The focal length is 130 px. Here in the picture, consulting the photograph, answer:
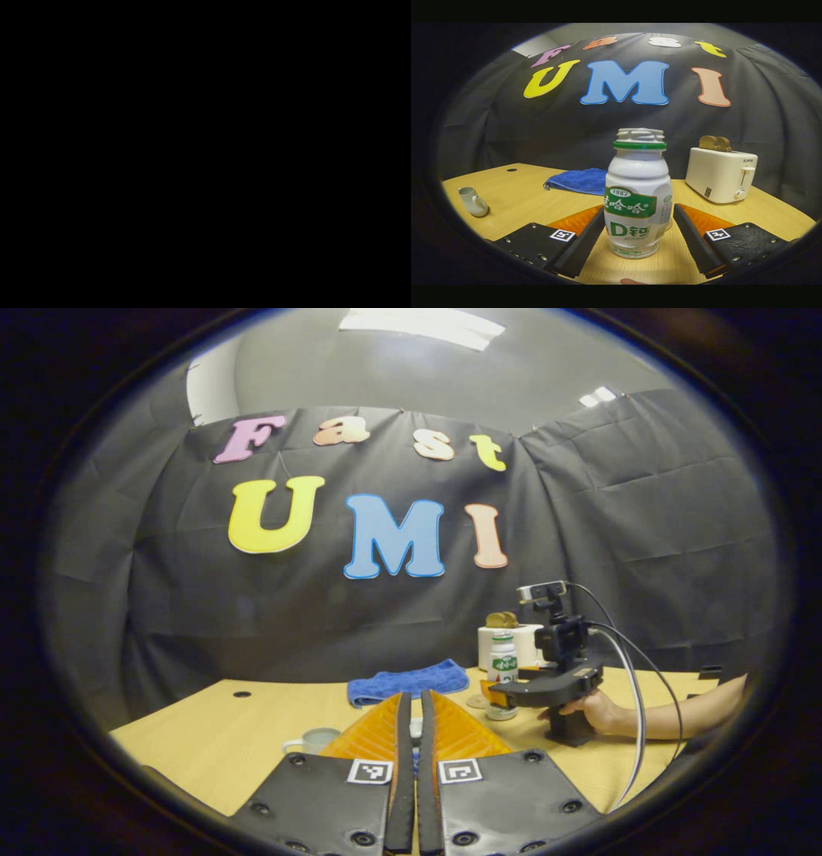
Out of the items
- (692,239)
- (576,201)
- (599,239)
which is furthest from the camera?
(576,201)

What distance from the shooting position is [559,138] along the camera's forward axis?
52.8 cm

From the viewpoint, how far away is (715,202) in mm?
240

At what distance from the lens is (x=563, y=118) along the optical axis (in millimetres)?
508

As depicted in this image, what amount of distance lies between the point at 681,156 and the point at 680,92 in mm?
295

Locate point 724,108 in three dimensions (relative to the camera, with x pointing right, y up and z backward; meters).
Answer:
(0.448, 0.245, -0.369)

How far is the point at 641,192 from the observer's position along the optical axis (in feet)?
0.276

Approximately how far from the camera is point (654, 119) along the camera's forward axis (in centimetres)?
44.8

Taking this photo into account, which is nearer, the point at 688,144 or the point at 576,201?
the point at 576,201

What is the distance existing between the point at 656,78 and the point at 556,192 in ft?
1.882

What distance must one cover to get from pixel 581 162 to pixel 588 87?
0.363 metres

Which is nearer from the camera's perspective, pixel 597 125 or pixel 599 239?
pixel 599 239

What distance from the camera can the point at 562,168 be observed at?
55.3 centimetres

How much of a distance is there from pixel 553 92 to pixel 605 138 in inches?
15.10

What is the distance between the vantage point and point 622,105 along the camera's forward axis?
0.458 meters

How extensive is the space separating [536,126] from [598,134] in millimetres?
339

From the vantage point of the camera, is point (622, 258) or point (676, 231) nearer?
point (622, 258)

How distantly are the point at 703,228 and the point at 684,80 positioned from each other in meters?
0.569

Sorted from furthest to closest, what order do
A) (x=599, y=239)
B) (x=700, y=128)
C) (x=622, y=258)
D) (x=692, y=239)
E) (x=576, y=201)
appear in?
(x=700, y=128) > (x=576, y=201) > (x=599, y=239) > (x=622, y=258) > (x=692, y=239)

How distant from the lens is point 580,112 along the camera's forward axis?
0.491 meters

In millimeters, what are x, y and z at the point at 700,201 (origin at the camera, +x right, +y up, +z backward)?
(223, -142, -271)

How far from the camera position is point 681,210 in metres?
0.114

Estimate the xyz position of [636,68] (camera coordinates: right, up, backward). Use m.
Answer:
(0.067, 0.417, -0.416)
